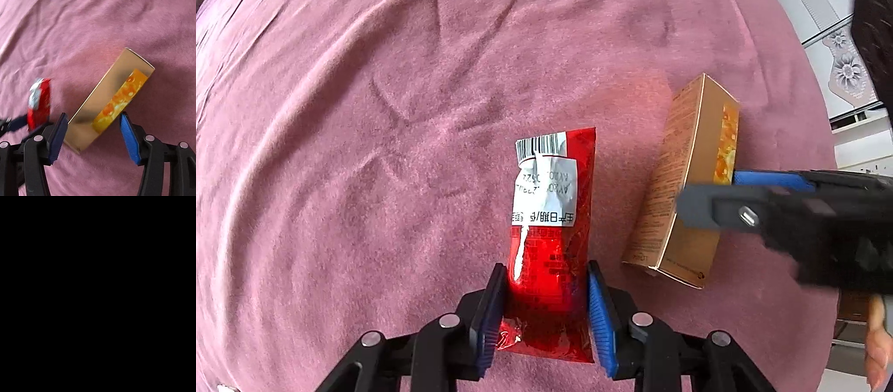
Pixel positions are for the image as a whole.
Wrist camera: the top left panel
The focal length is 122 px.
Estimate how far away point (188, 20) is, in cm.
11.3
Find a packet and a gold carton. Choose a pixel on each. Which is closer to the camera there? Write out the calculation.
Packet: at (39, 106), depth ≈ 14.8 cm
Gold carton: at (110, 98), depth ≈ 11.7 cm
Depths: 11.7 < 14.8
Answer: gold carton
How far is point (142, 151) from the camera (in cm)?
6.6
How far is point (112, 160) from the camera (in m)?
0.152
